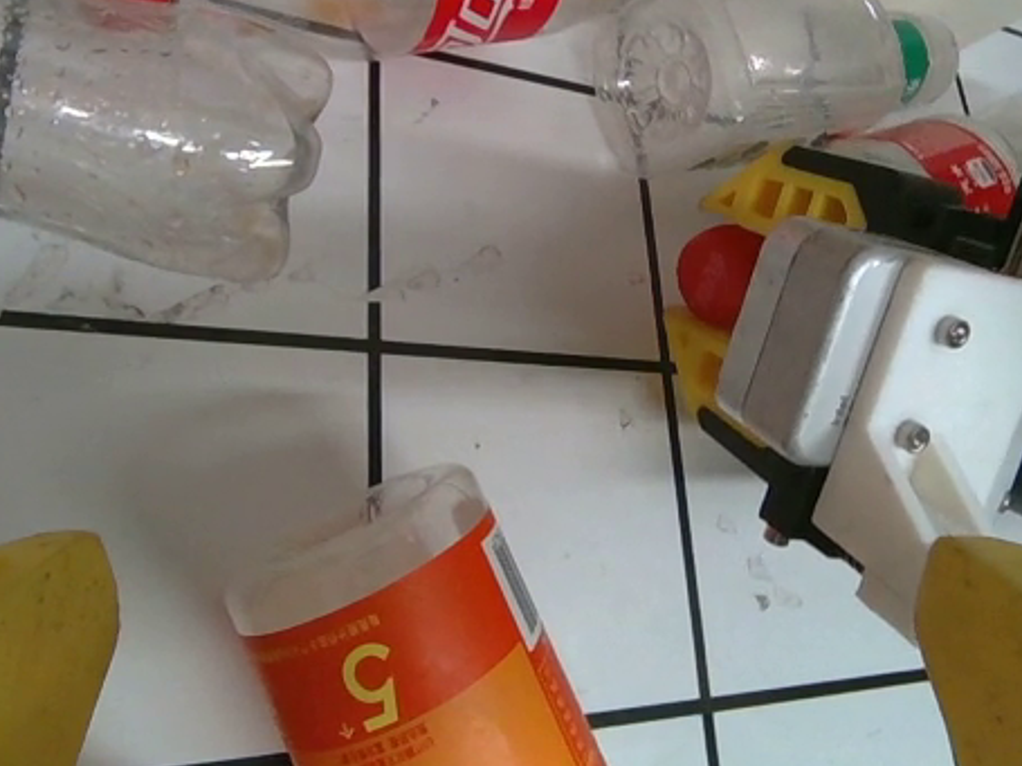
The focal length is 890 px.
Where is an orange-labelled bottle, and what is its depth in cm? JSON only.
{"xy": [430, 657], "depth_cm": 16.3}
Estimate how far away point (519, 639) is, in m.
0.17
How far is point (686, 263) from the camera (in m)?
0.27
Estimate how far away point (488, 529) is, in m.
0.18
